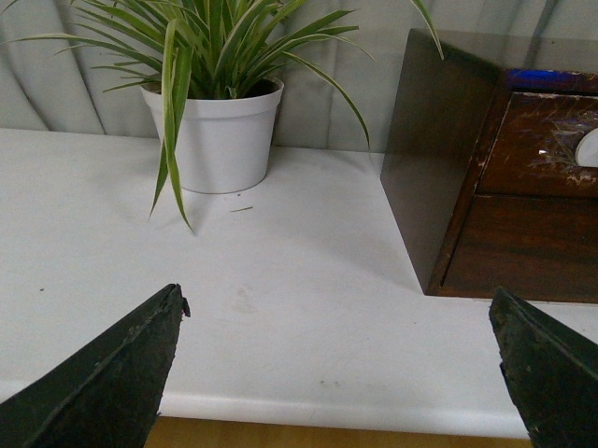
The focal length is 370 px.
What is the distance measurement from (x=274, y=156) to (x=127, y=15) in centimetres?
29.5

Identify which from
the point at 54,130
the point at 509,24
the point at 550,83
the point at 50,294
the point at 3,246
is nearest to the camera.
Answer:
the point at 550,83

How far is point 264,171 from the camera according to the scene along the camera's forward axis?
55.3 centimetres

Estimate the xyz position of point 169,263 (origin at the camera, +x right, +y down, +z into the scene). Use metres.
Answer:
(-0.134, 0.035, 0.384)

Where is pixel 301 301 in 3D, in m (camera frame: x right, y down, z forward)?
(0.002, 0.067, 0.350)

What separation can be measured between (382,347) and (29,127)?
703 mm

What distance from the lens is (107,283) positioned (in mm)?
355

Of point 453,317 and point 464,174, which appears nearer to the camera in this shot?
point 464,174

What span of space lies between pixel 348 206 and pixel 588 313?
281 millimetres

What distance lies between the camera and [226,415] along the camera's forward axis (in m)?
0.261

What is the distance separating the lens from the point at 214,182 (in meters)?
0.494

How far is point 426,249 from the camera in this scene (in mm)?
364

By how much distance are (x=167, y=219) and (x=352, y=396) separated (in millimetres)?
298

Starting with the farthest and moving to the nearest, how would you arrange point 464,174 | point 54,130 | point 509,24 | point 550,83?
point 54,130 > point 509,24 > point 464,174 > point 550,83

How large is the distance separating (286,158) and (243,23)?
0.277m

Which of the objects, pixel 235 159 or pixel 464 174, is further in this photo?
pixel 235 159

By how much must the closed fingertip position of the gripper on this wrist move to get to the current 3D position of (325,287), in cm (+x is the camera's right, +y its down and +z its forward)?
(1.6, 3.8, 26.6)

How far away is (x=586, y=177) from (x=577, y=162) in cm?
1.9

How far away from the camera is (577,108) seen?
10.22 inches

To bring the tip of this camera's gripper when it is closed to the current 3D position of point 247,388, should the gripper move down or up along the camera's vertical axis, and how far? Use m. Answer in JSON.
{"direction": "down", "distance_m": 0.098}

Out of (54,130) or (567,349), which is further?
(54,130)

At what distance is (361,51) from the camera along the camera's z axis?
55.0 centimetres

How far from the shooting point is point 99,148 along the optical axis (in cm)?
61.7

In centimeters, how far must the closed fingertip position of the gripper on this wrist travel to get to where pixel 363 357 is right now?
22.0

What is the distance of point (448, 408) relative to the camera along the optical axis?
0.877ft

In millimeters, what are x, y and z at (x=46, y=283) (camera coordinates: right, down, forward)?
(-240, 51, 350)

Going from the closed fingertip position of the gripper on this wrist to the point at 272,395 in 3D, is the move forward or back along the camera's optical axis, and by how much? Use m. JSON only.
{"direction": "forward", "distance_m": 0.166}
